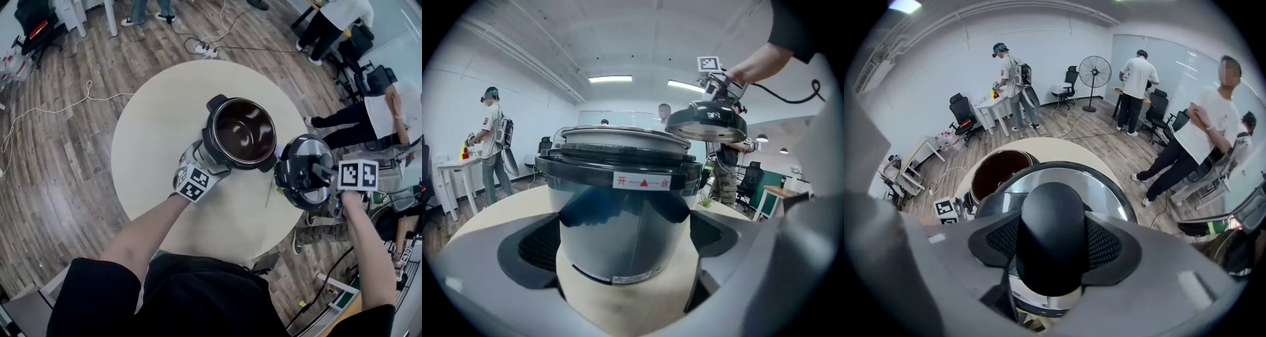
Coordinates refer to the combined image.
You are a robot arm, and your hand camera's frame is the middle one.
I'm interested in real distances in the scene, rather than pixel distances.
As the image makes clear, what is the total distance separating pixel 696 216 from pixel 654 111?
4057 millimetres

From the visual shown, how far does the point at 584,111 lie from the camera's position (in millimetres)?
3570

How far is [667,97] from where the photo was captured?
3.263 m

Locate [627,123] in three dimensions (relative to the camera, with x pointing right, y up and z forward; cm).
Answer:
(-15.5, 165.6, 356.8)

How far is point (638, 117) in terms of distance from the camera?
3512mm

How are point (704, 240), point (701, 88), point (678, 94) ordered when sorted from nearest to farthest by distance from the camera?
point (704, 240)
point (701, 88)
point (678, 94)

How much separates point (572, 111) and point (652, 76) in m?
3.322

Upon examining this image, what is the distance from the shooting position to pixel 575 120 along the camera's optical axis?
3.704m

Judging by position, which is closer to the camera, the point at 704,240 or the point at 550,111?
the point at 704,240

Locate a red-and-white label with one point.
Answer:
(641, 180)

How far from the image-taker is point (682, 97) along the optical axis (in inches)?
125.55

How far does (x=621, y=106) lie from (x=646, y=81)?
135.6cm

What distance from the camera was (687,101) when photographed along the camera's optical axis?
10.531 feet

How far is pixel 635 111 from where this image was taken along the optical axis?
3.480 metres

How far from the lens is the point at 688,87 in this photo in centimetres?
208.2

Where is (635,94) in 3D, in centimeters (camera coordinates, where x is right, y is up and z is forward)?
(19.8, 279.2, 334.6)

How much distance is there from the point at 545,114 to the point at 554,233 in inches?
143.79

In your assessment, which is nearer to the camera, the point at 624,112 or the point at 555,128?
the point at 555,128
